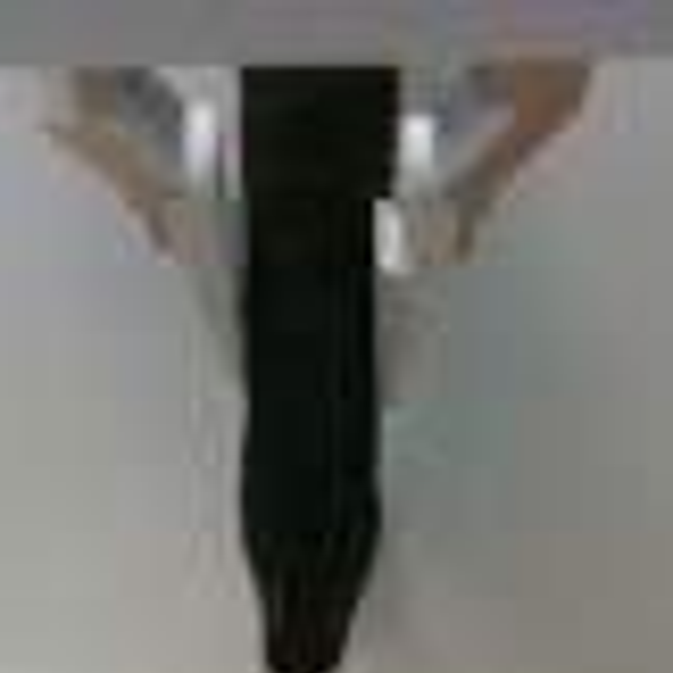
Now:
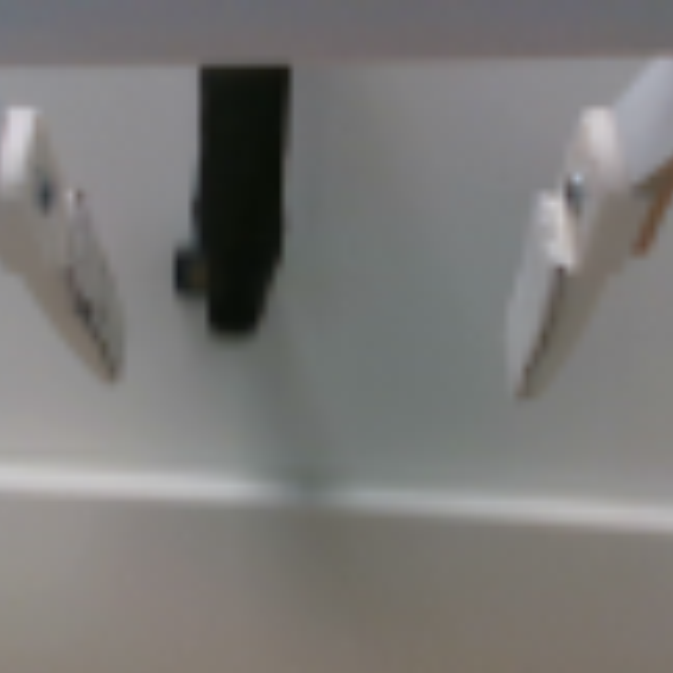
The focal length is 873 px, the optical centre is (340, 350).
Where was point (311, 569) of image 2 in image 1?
out of view
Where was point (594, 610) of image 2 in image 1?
out of view
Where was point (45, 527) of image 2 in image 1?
out of view
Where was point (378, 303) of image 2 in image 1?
[489, 547]
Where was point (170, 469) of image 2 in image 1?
out of view
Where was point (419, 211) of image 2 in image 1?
[552, 424]
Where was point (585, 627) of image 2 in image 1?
out of view
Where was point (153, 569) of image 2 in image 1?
out of view
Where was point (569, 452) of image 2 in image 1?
out of view
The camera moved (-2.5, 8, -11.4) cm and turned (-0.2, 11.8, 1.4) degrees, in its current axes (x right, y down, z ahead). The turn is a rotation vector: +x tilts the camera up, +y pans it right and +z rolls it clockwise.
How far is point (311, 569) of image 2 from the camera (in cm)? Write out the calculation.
Same point in image 1: out of view, so can't triangulate
Depth by eye ≈ 40.2 cm
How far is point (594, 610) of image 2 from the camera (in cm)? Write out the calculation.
Same point in image 1: out of view, so can't triangulate
Depth by eye ≈ 40.8 cm
